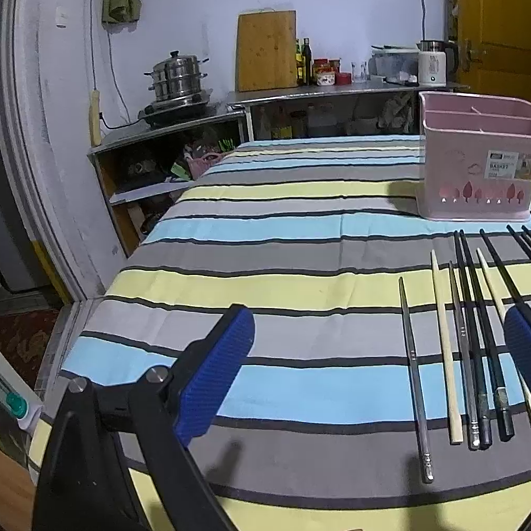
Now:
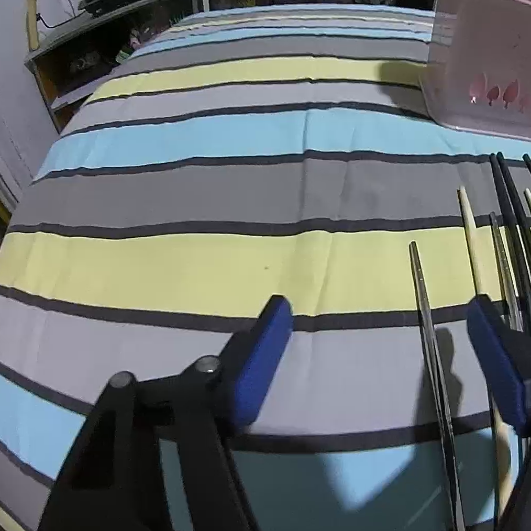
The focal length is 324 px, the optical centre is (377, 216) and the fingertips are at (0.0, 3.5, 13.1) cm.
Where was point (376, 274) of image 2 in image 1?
[380, 293]
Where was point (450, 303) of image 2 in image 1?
[420, 304]
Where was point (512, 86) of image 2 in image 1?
[467, 186]
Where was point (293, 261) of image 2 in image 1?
[334, 287]
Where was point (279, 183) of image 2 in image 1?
[327, 252]
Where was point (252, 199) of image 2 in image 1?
[311, 259]
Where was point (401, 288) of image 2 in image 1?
[393, 298]
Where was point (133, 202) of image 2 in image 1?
[235, 259]
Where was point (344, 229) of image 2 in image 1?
[363, 272]
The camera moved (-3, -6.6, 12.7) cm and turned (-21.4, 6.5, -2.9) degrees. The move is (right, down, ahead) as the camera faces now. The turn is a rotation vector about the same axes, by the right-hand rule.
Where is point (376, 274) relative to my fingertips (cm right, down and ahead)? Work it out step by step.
Match in image 1: (380, 293)
Lens distortion: small
With the camera's turn undone = (380, 293) rotated by (21.4, -6.5, 2.9) degrees = (342, 169)
Shift in y = 169 - 274 = -105 px
Pixels from centre = 169 - 216 = -47 px
Depth = (focal length * move down - pixels from centre * move ahead) / shift = (324 * (-6.6) - (-47) * 12.7) / (-105) = (-2138.4 - (-596.9)) / (-105) = -1541.5 / (-105) = 14.7 cm
Right of the camera = (x - centre x) * depth / focal length = (376 - 377) * 14.7 / 324 = 0.0 cm
Down from the camera = (y - centre y) * depth / focal length = (274 - 216) * 14.7 / 324 = 2.6 cm
Offset = (right, down, depth) - fingertips = (0.0, 2.6, 14.7) - (0.0, 3.5, 13.1) = (0.0, -0.9, 1.6) cm
Would closing now pinch that exact spot? no
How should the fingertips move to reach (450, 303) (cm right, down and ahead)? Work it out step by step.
Match in image 1: (420, 304)
Lens distortion: small
With the camera's turn undone = (420, 304) rotated by (21.4, -6.5, 2.9) degrees = (381, 182)
Shift in y = 182 - 303 = -121 px
Pixels from centre = 182 - 216 = -34 px
Depth = (focal length * move down - pixels from centre * move ahead) / shift = (324 * (-6.6) - (-34) * 12.7) / (-121) = (-2138.4 - (-431.8)) / (-121) = -1706.6 / (-121) = 14.1 cm
Right of the camera: about 3.3 cm
Down from the camera: about 4.0 cm
Offset = (right, down, depth) - fingertips = (3.3, 4.0, 14.1) - (0.0, 3.5, 13.1) = (3.3, 0.5, 1.0) cm
Would closing now pinch that exact spot? maybe
